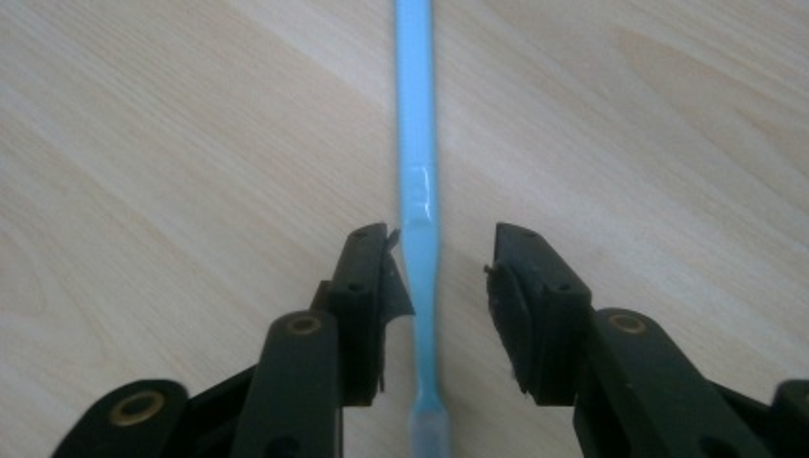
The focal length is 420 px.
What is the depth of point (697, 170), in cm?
13.3
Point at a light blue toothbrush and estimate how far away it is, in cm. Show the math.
Pixel: (416, 201)
Edge pixels: (401, 229), (437, 228)
Size in the image = sqrt((437 - 401)^2 + (229 - 228)^2) = 36 px
Actual size: about 1.2 cm
Depth = focal length * actual size / size in the image = 420 * 1.2 / 36 = 14.0 cm
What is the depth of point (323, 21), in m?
0.151
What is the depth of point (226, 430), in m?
0.063
